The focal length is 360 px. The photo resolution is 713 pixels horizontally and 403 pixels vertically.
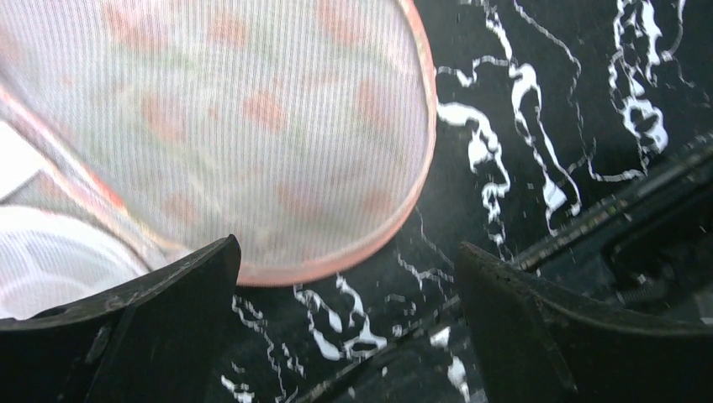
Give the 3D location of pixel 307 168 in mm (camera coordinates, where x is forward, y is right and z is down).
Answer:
(199, -23, -20)

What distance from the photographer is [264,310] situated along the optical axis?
226 millimetres

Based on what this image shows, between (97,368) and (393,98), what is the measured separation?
0.18 m

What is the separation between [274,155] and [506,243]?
15.8 cm

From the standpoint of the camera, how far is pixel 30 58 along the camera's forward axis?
17.7cm

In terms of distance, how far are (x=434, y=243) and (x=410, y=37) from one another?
4.86 inches

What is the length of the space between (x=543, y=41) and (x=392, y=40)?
9.4 centimetres

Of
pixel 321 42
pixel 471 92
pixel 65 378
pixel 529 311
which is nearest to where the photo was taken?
pixel 65 378

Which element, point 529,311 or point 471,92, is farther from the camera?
point 471,92

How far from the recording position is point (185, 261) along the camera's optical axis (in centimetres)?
11.8

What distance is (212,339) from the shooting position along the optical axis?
0.401ft

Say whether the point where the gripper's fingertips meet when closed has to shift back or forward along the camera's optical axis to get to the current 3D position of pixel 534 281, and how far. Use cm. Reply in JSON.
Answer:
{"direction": "back", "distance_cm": 4.9}

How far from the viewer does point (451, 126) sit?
0.22 metres

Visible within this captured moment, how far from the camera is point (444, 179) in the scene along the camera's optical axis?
224 millimetres

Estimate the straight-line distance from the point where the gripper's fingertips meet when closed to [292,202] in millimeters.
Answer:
70

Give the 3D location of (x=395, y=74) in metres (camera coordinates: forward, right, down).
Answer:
(0.202, 0.025, -0.073)

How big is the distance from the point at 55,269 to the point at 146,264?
5.2 cm

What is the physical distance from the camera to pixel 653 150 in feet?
0.78

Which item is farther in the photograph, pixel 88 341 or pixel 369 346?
pixel 369 346

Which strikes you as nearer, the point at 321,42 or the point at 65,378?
the point at 65,378

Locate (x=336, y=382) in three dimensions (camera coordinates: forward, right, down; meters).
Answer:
(0.244, -0.009, 0.120)

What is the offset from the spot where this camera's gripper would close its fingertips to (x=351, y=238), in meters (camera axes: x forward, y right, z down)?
(0.066, 0.003, 0.001)

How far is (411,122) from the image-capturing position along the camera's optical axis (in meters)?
0.20

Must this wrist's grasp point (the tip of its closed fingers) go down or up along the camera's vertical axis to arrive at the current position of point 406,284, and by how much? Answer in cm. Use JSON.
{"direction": "down", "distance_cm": 3.2}

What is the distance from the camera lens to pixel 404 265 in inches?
9.14

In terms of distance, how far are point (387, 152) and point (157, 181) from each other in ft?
0.42

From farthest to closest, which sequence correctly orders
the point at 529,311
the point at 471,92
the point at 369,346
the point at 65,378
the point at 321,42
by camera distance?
the point at 369,346, the point at 471,92, the point at 321,42, the point at 529,311, the point at 65,378
